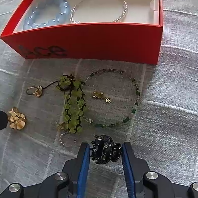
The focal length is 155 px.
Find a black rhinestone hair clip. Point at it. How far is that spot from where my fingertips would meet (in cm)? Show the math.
Where the fingertips would meet: pixel (107, 150), depth ≈ 12.9 cm
Black rhinestone hair clip: pixel (105, 149), depth ≈ 11.8 cm
Ahead = object depth − fingertip depth = 11.8 − 12.9 = -1.1 cm
Right of the fingertips ≈ -0.2 cm
Down from the fingertips ≈ -0.4 cm
Distance = √(ahead² + right² + down²) = √((-1.1)² + (-0.2)² + (-0.4)²) = 1.2 cm
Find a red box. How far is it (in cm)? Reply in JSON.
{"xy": [90, 42], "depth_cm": 13.4}
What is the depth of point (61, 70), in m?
0.171
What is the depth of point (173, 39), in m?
0.154
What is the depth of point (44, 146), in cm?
15.4
